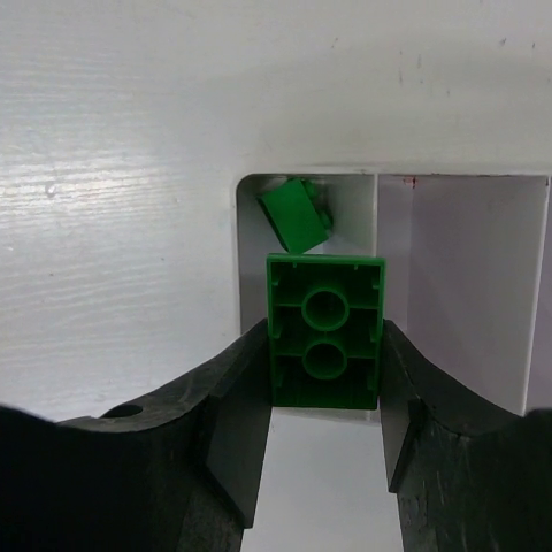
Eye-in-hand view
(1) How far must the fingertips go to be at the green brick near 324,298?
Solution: 1.5 centimetres
